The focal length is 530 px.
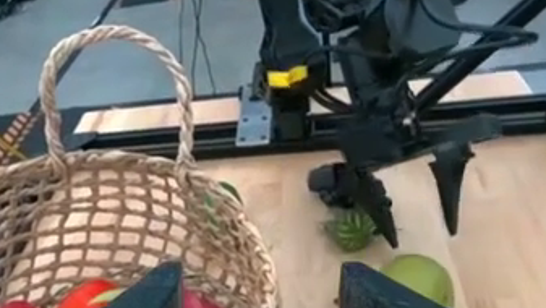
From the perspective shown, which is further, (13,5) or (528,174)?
(13,5)

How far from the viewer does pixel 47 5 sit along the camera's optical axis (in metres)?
4.480

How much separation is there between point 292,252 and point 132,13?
374.9 centimetres

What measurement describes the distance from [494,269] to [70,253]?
449mm

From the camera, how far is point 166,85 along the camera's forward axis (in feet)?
9.811

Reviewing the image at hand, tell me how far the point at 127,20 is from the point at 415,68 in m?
3.753

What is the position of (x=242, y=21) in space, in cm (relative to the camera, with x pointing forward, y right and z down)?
(362.7, -22.0, -88.5)

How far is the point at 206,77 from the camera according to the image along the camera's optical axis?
118.82 inches

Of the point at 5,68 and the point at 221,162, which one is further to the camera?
the point at 5,68

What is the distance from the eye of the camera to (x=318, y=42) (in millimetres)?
705

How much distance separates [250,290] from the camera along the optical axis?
462mm

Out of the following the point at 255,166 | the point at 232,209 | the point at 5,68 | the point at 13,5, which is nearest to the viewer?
the point at 232,209

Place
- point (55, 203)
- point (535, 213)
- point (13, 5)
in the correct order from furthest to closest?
point (13, 5)
point (535, 213)
point (55, 203)

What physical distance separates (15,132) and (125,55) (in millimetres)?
969

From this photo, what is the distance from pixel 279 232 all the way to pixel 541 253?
0.285 meters

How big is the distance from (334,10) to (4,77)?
342.0cm

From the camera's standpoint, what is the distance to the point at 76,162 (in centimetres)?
44.6

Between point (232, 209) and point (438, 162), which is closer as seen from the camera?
point (232, 209)

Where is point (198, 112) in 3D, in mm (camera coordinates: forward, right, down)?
(896, -129, -70)

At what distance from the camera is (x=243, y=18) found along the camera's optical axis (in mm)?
3678

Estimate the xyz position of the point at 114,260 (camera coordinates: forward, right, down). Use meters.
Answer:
(0.539, -0.170, 0.113)

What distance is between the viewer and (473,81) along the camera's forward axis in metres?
0.885

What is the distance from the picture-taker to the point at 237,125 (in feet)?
2.728
